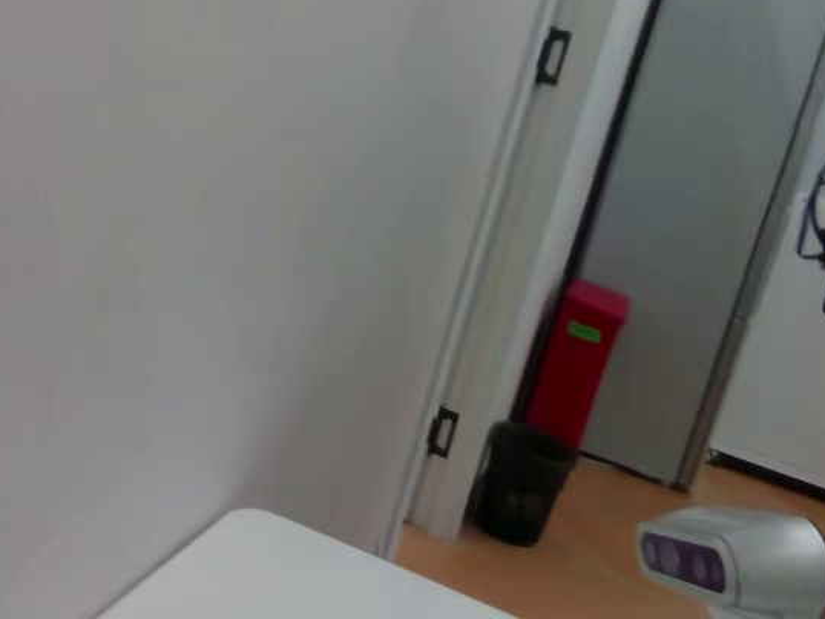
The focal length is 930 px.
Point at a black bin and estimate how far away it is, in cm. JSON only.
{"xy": [520, 478], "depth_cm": 248.8}
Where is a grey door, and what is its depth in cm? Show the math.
Position in the image: (724, 190)
Edge pixels: (607, 182), (757, 233)
Apparent size = √((757 − 607)² + (233 − 182)²) = 158 px
Physical size ≈ 49.5 cm
Depth = focal length × physical size / apparent size = 930 × 49.5 / 158 = 291.4 cm
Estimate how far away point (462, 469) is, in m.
2.380
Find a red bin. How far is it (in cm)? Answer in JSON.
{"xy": [577, 360], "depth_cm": 283.7}
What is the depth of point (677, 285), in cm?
300.2
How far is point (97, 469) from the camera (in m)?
0.511
